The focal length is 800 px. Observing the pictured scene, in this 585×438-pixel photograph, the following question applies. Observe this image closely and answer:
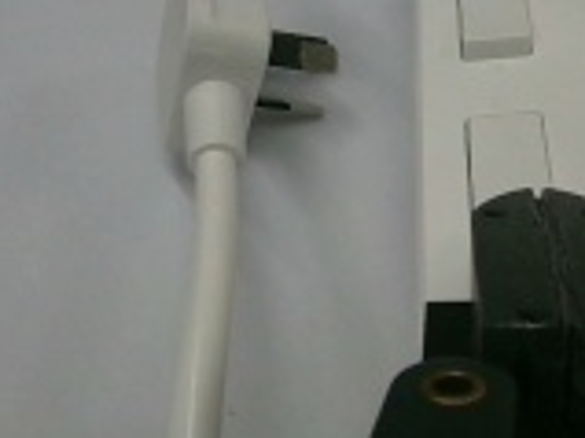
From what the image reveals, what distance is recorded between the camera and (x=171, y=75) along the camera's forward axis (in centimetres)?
17.1

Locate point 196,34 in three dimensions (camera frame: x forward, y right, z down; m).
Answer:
(0.156, -0.017, -0.034)

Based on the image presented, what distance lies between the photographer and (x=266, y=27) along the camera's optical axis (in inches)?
6.23

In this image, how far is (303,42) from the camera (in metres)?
0.174

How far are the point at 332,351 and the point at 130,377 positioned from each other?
0.124 feet

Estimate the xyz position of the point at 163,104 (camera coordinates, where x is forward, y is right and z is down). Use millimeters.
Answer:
(184, -27, -25)

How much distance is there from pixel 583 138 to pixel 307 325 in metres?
0.062

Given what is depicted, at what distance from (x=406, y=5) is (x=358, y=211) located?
2.51 inches

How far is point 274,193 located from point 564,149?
0.066m

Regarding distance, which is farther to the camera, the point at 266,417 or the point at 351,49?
the point at 351,49

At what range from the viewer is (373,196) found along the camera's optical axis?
0.550 ft

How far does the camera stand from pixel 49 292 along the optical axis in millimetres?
175

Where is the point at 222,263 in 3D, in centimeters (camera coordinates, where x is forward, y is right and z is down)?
(13.6, -1.1, 0.7)

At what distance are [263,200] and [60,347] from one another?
48 mm

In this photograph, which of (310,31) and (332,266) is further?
(310,31)

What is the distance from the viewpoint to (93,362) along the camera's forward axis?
16.2 cm

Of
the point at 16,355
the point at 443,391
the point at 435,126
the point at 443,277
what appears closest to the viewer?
the point at 443,391

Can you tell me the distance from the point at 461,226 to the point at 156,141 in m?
0.093

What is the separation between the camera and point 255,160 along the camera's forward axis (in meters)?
0.182

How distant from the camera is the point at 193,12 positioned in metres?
0.157

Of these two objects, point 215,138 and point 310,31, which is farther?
point 310,31

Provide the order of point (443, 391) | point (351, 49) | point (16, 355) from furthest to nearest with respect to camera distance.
point (351, 49)
point (16, 355)
point (443, 391)

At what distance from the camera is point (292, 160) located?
17.9 centimetres
